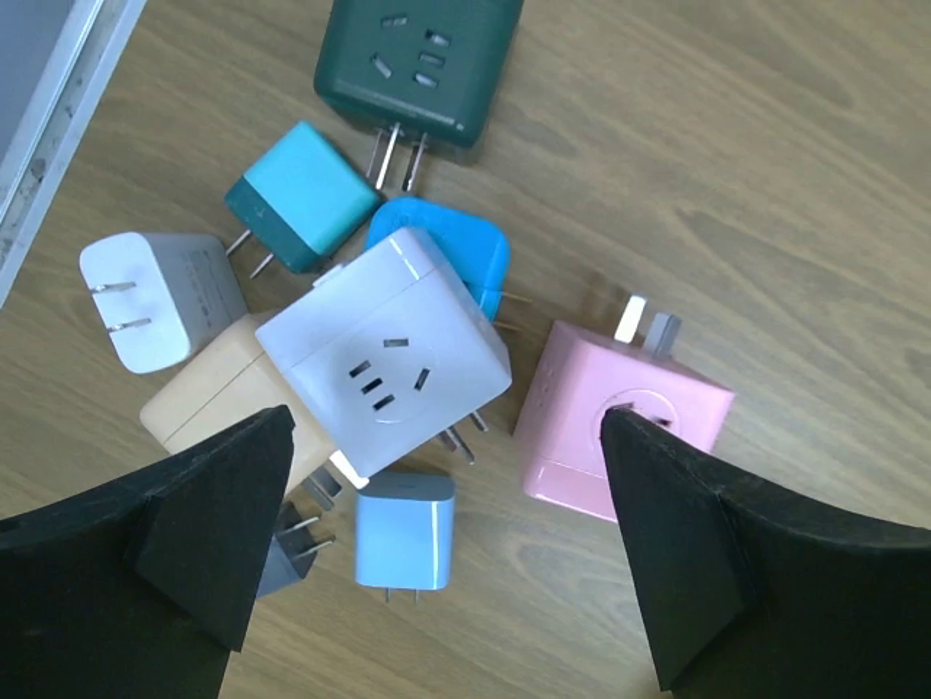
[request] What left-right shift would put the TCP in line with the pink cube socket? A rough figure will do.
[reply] Right 5 centimetres
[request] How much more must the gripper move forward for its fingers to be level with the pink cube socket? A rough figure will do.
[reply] 3 centimetres
